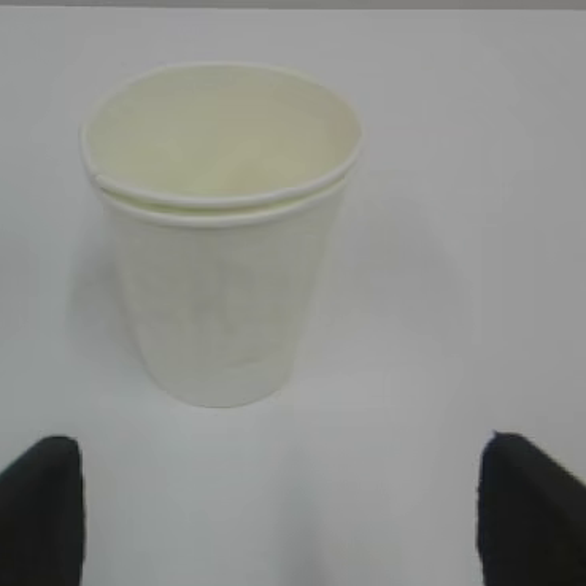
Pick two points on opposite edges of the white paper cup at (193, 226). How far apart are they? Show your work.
True span ~ 9.8 cm
Opposite edges: (149, 371), (243, 65)
Span in pixels = sqrt((243 - 149)**2 + (371 - 65)**2) = 320 px
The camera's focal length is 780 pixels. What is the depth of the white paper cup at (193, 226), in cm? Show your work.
Distance from the camera = focal length * true span / span in pixels = 780 * 9.8 / 320 = 23.9 cm
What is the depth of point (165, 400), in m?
0.245
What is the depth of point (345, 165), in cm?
19.7
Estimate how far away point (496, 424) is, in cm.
24.5
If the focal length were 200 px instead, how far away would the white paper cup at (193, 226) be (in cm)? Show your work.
Distance from the camera = focal length * true span / span in pixels = 200 * 9.8 / 320 = 6.1 cm
